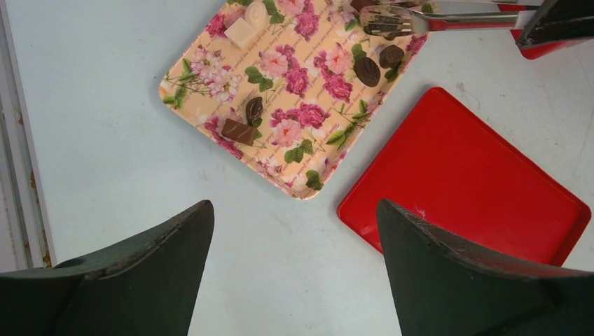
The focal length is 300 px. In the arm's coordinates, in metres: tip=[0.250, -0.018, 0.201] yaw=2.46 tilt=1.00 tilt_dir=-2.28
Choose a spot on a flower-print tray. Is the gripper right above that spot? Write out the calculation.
Flower-print tray: at (291, 69)
Where the gripper would land: (287, 204)
Offset right in the image ≈ 0.004 m
Offset up in the image ≈ 0.158 m
Image right, in the arm's axes = (cos(yaw), sin(yaw)) = (cos(2.46), sin(2.46)) = (-0.777, 0.630)
Image up, in the arm's axes = (-sin(yaw), cos(yaw)) = (-0.630, -0.777)
Move = offset right × image right + offset up × image up = 0.004 × (-0.777, 0.630) + 0.158 × (-0.630, -0.777) = (-0.103, -0.120) m
Target = tip + move = (0.250, -0.018) + (-0.103, -0.120) = (0.147, -0.138) m
Length of the move = √((-0.103)² + (-0.120)²) = 0.158 m
Lined up (within 0.02 m)? 0.158 ≥ 0.02, so no
